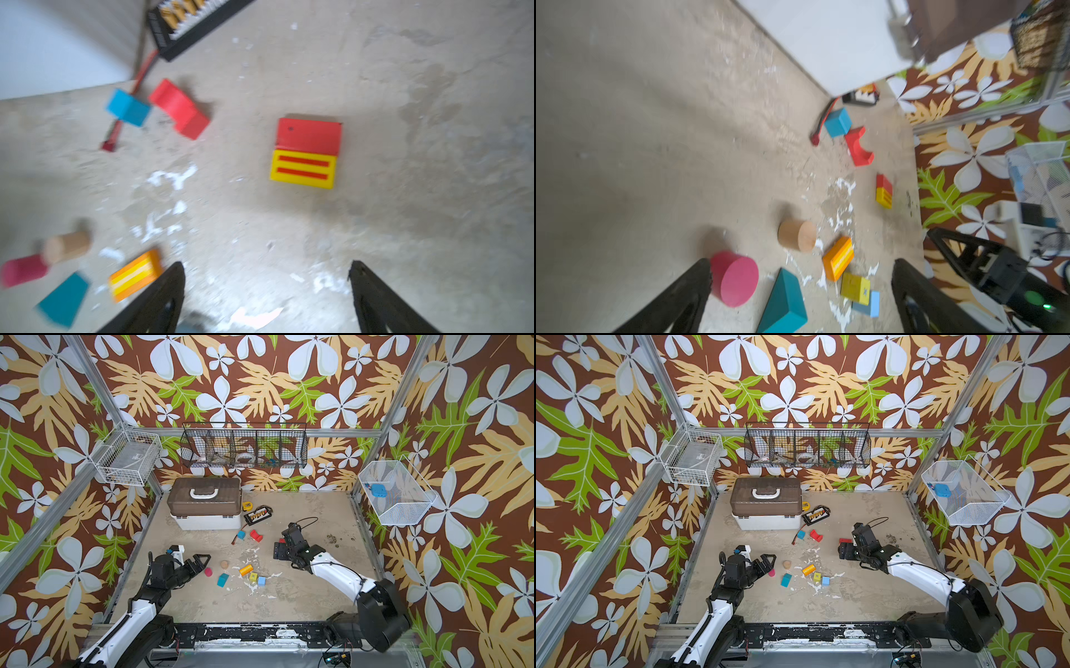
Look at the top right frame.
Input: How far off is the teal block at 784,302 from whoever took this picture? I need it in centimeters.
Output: about 16.6 cm
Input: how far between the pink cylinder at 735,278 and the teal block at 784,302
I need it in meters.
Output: about 0.065 m
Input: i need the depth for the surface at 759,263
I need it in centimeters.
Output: about 17.6 cm
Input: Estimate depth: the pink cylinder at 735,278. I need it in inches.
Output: about 5.0 in
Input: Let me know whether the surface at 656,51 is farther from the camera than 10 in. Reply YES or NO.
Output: NO
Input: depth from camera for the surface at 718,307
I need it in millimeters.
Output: about 145 mm
